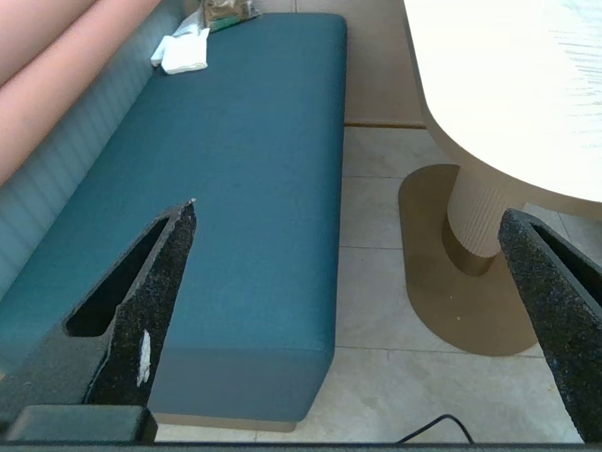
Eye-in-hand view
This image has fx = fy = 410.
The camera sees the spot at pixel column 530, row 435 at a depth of 33.9in.
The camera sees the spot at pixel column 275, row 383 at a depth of 25.7in.
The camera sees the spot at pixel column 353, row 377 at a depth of 37.6in.
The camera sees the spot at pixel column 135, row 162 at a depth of 32.3in.
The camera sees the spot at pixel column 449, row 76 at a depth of 18.6in.
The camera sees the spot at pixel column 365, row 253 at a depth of 47.1in.
